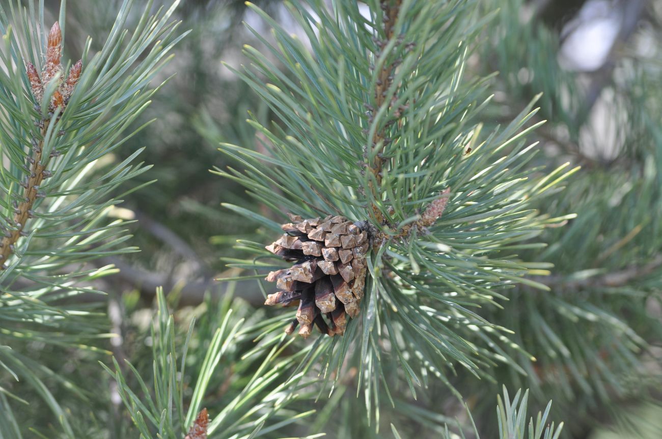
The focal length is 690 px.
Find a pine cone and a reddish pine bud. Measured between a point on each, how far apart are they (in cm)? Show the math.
Pine cone: pixel (320, 272), depth ~ 25.9 cm
Reddish pine bud: pixel (53, 53), depth ~ 25.2 cm
Gap in the image plane ~ 12.6 cm
Depth gap = 25.9 - 25.2 = 0.7 cm
Distance = sqrt(gap in the image plane**2 + depth gap**2) = sqrt(12.6**2 + 0.7**2) = 12.6 cm
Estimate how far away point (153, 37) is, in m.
0.248
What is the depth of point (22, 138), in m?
0.251
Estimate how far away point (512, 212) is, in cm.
25.9
